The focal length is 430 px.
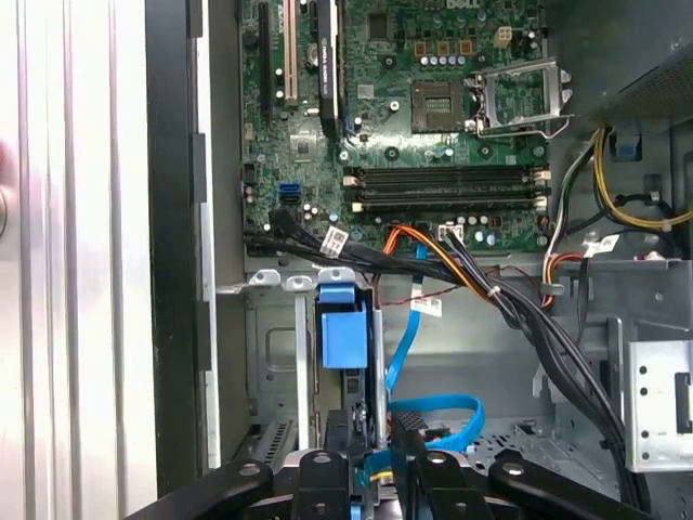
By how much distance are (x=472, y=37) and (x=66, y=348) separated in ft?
1.41

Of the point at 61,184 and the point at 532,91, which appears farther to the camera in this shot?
the point at 61,184

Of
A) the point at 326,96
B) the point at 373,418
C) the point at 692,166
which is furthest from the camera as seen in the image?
the point at 692,166

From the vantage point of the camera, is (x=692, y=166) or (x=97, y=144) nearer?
(x=692, y=166)

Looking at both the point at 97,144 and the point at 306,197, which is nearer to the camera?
the point at 306,197

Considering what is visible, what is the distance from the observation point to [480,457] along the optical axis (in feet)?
1.02

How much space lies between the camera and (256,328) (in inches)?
14.23

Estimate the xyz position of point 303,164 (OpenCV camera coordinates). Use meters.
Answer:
(-0.032, -0.081, 0.346)

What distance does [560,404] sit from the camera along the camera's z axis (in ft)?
1.12

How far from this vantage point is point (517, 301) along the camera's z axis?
0.939 feet

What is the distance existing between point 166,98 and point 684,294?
261 millimetres

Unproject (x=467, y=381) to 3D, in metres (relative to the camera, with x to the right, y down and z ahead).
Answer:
(0.104, 0.098, 0.361)

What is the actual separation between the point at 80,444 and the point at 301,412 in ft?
0.90

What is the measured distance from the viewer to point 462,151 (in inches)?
13.56

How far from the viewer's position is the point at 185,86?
0.19 m

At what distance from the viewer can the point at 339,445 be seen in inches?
5.22

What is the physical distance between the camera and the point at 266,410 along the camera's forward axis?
14.14 inches

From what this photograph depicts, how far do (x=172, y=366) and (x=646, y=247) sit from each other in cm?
35.2

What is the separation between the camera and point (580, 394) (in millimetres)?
233

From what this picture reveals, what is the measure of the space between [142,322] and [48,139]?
18.0cm

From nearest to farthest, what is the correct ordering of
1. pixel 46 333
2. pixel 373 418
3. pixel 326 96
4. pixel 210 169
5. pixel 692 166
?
pixel 210 169 < pixel 373 418 < pixel 326 96 < pixel 692 166 < pixel 46 333

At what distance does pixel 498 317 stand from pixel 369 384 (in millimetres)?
189

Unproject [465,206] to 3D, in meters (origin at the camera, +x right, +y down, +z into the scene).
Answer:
(0.093, -0.045, 0.331)
